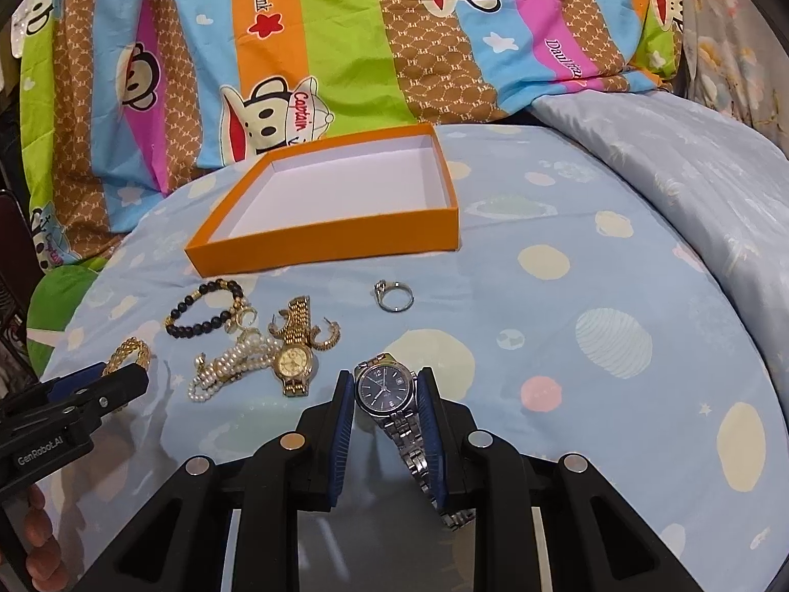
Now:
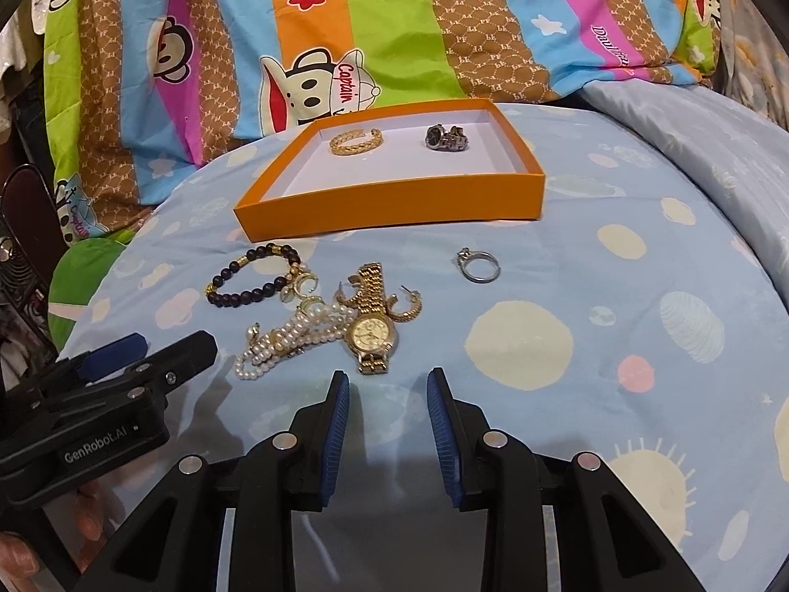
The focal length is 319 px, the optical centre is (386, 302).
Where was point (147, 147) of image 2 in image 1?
[116, 175]
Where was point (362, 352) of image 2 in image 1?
[286, 377]
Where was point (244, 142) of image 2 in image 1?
[207, 171]
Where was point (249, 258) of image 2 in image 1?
[201, 293]
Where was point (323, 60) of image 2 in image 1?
[280, 88]
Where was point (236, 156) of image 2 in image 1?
[197, 187]
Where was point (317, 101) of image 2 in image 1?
[273, 130]
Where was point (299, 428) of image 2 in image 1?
on the gripper
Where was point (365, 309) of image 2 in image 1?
[289, 340]
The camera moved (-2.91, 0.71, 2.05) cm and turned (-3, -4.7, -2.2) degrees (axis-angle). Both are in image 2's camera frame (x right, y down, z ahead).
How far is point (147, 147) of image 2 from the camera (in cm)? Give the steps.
Match in image 1: (116, 175)
Lens distortion: too large to triangulate
Depth by eye ~ 45.5 cm
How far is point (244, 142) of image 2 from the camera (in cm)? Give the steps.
Match in image 1: (207, 171)
Lens distortion: too large to triangulate
Depth by eye ~ 49.2 cm
